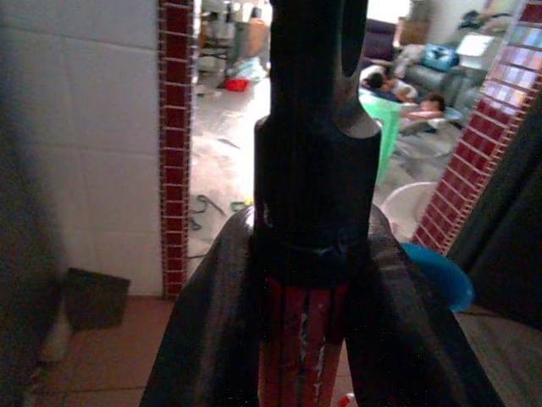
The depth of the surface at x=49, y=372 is 32.4 inches.
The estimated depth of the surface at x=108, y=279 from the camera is 38.5 inches.
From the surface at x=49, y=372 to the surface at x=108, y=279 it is 10.0 inches.
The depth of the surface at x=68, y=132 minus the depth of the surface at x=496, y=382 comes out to -9.1 inches.
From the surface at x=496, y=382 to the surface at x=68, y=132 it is 51.0 inches.
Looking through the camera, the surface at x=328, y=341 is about 3.0 inches away.
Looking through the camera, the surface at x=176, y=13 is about 25.1 inches away.
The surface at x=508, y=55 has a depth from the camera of 38.1 inches.
